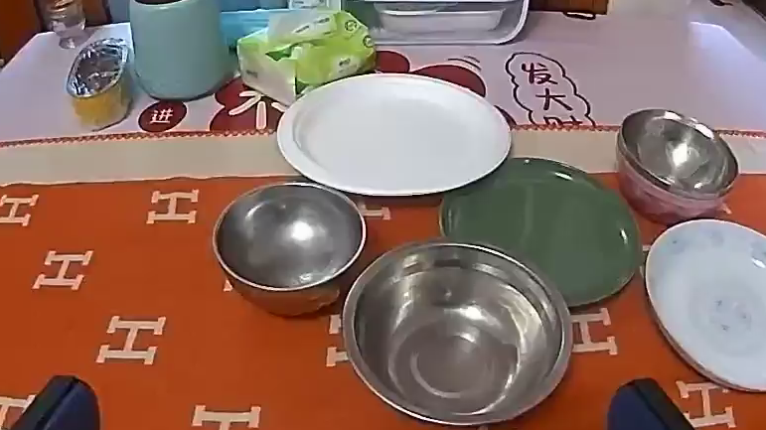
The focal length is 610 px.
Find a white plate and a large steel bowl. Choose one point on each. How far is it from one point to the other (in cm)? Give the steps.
White plate: pixel (392, 132), depth ≈ 63.3 cm
Large steel bowl: pixel (458, 333), depth ≈ 44.3 cm
Gap across the image ≈ 17.6 cm
Depth gap = 63.3 - 44.3 = 19.0 cm
Total distance = sqrt(gap across the image^2 + depth gap^2) = sqrt(17.6^2 + 19.0^2) = 25.9 cm
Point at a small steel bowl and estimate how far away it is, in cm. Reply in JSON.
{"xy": [290, 243], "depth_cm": 47.6}
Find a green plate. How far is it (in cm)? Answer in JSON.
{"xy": [538, 229], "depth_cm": 51.6}
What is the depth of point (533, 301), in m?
0.419
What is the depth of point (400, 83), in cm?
67.5
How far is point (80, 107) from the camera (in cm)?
63.8
